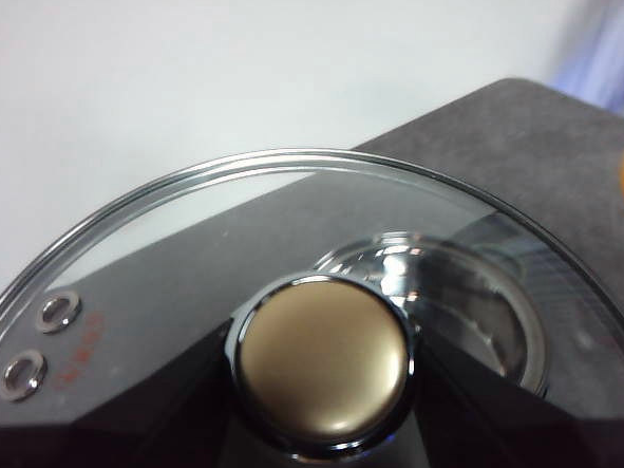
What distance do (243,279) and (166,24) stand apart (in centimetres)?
51.5

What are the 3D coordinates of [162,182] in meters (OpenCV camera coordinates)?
(-0.062, -0.021, 0.200)

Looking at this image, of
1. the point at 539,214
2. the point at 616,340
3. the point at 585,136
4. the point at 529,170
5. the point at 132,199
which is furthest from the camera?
the point at 585,136

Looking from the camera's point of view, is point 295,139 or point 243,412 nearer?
point 243,412

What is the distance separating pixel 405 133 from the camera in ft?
3.095

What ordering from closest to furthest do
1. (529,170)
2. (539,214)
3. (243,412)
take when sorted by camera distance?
(243,412) < (539,214) < (529,170)

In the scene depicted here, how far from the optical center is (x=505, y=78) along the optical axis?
42.53 inches

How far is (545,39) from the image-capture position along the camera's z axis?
111.3cm

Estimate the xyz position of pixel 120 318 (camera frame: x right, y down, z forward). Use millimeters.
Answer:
(-73, 32, 186)

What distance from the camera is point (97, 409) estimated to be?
0.274 ft

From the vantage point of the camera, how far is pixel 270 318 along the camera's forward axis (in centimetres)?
10.3

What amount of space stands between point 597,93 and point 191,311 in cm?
157.0

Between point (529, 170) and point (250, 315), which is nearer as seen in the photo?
point (250, 315)

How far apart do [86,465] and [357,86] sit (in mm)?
852

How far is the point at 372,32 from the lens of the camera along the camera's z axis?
810 millimetres

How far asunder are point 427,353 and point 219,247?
14.2cm

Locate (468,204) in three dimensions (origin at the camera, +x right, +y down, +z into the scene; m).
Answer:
(0.069, -0.013, 0.210)

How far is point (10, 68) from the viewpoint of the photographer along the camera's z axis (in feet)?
1.779

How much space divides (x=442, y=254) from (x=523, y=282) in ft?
0.115

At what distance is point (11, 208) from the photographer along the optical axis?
0.624 meters

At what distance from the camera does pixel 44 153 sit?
0.613 m

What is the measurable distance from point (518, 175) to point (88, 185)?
2.202ft

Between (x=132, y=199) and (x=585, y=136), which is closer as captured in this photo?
(x=132, y=199)
